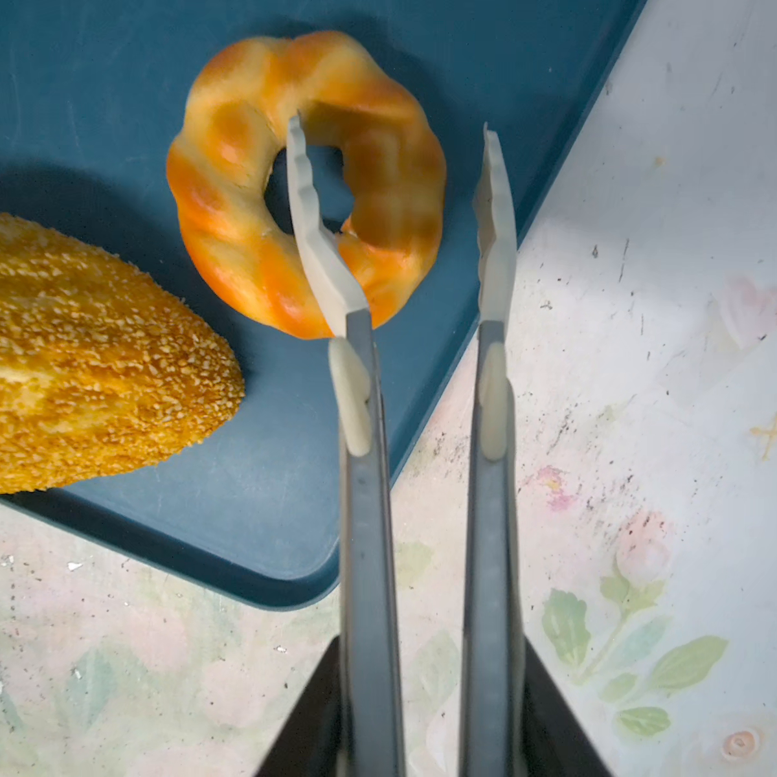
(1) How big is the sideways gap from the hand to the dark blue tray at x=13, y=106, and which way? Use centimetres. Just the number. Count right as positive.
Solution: -15.9
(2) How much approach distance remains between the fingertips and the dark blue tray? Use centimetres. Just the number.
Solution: 14.4
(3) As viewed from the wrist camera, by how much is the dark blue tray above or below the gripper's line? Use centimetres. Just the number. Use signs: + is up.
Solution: 10.9
